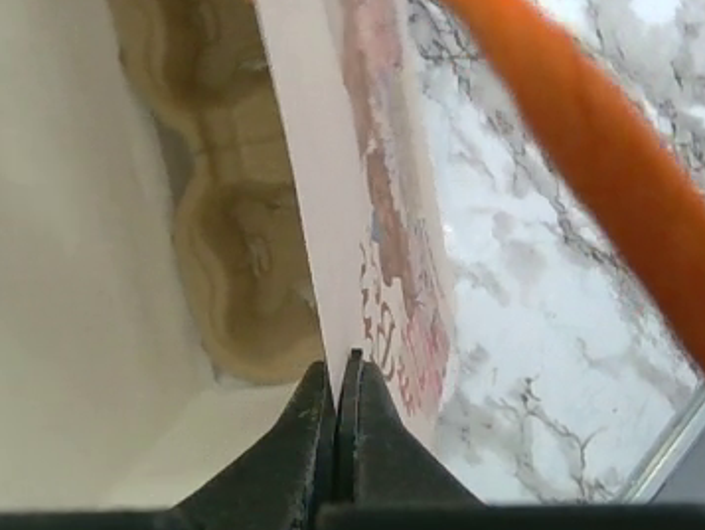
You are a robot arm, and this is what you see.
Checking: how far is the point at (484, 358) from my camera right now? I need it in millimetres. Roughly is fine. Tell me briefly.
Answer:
That's 444 millimeters.
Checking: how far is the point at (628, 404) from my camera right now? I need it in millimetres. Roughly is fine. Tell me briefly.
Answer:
That's 457 millimeters.
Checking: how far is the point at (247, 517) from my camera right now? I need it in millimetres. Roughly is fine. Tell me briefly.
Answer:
That's 78 millimeters.
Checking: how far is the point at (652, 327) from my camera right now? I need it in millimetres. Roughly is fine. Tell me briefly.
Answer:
That's 456 millimeters.
